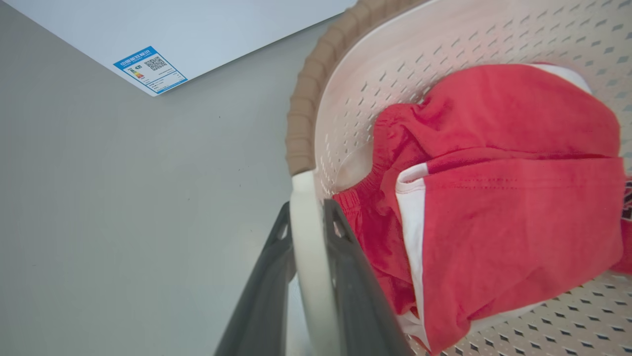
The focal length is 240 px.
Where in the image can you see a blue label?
(150,69)

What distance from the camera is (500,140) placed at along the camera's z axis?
0.146 meters
